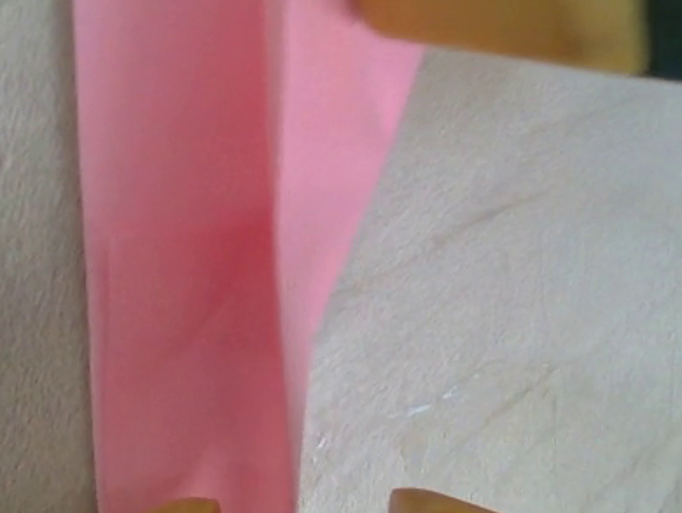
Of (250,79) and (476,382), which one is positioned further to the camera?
(476,382)

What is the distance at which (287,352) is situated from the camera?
4.53 inches

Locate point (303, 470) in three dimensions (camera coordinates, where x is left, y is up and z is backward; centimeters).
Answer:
(0.7, -3.8, -12.0)

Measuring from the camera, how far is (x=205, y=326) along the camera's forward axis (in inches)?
4.09

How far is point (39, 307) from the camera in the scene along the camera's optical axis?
0.289ft

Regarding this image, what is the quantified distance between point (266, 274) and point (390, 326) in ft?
0.10

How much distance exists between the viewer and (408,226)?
13.0cm

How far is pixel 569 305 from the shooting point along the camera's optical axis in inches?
6.63

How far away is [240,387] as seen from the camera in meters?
0.11

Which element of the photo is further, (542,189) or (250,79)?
(542,189)

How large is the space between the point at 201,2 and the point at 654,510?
0.650 ft

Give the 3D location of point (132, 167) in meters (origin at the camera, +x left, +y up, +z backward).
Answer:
(0.029, 0.012, -0.094)

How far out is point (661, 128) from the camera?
0.614ft

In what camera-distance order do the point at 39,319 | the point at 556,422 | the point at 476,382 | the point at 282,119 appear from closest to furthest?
the point at 39,319 → the point at 282,119 → the point at 476,382 → the point at 556,422

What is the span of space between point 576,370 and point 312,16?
112 mm

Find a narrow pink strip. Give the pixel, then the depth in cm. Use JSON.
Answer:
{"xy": [179, 207], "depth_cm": 9.9}

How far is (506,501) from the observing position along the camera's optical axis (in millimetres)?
161
